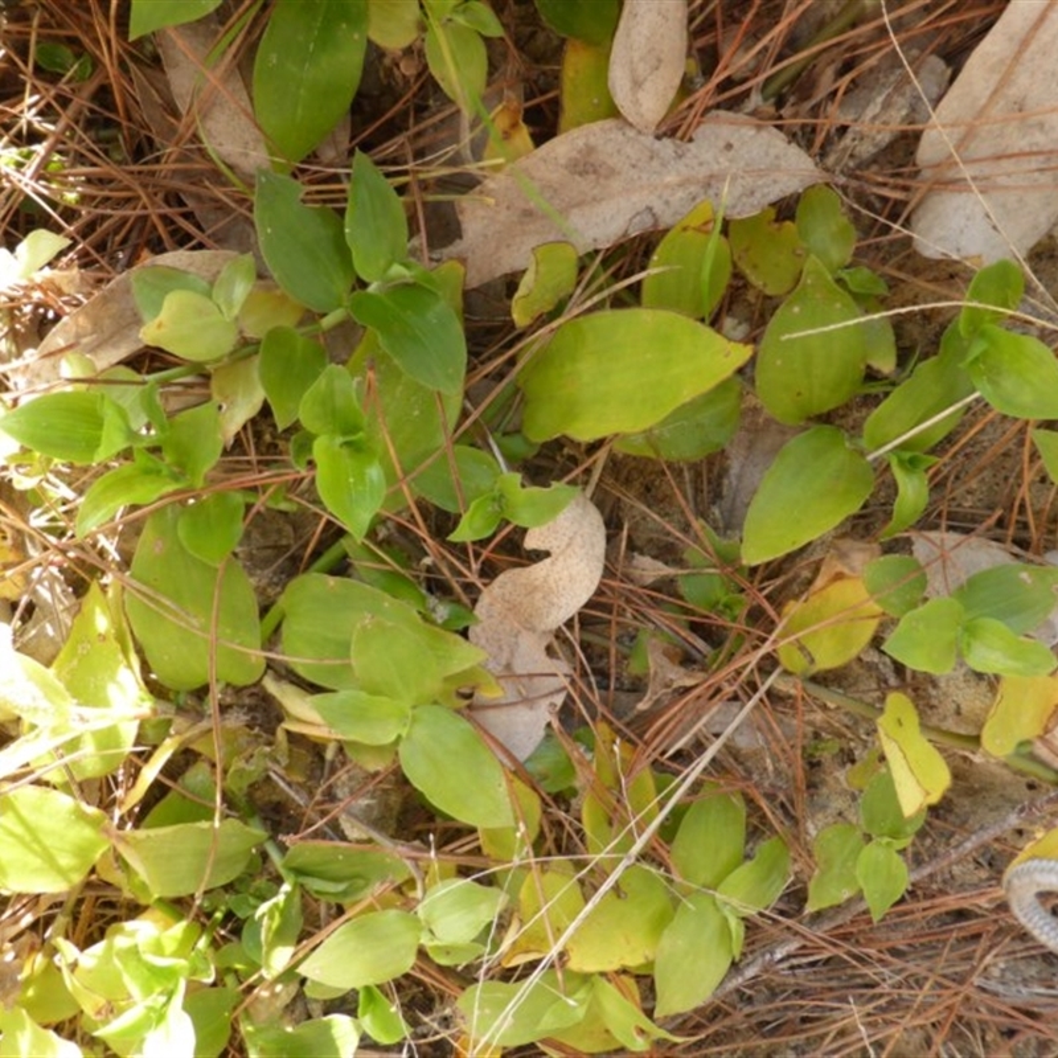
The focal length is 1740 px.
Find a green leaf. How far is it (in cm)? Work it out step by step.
Location: (622, 372)
Edges: (527, 398), (746, 345)
Apparent size = sqrt((746 - 527)^2 + (398 - 345)^2) = 225 px
Actual size: about 5.0 cm
Distance = focal length * actual size / apparent size = 1740 * 5.0 / 225 = 38.7 cm
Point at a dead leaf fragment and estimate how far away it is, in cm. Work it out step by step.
Location: (620, 188)
Edges: (441, 251), (803, 151)
Apparent size = sqrt((803 - 441)^2 + (251 - 151)^2) = 376 px
Actual size: about 8.4 cm
Distance = focal length * actual size / apparent size = 1740 * 8.4 / 376 = 38.9 cm
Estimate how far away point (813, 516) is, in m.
0.391
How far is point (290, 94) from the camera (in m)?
0.386
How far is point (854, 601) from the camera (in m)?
0.402
